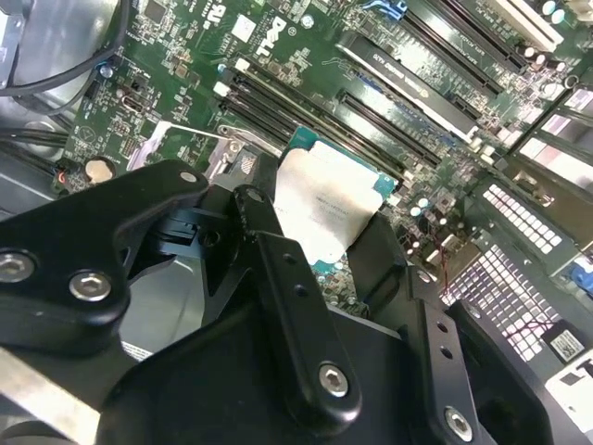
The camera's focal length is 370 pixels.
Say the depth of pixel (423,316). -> 95 millimetres
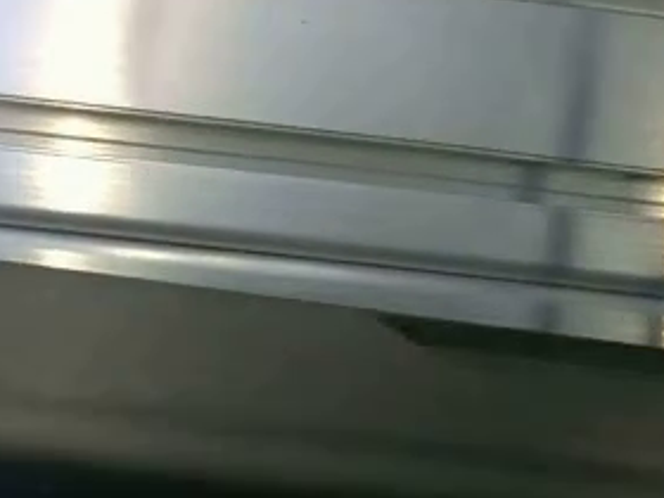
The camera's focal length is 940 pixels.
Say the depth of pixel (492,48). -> 186 millimetres
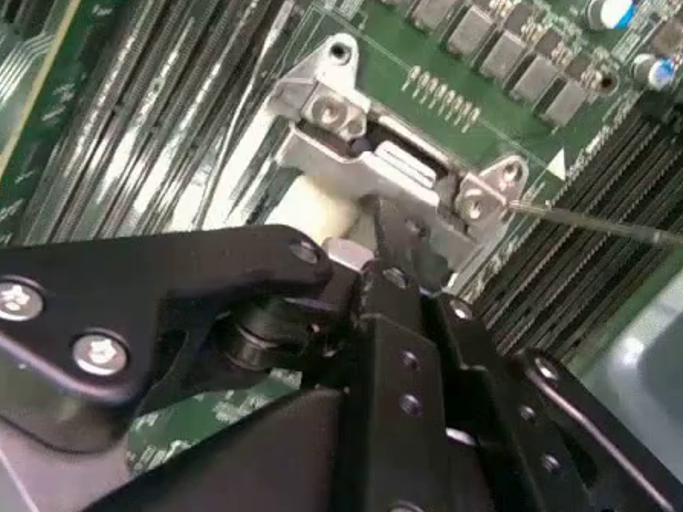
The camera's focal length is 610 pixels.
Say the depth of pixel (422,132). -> 171 millimetres
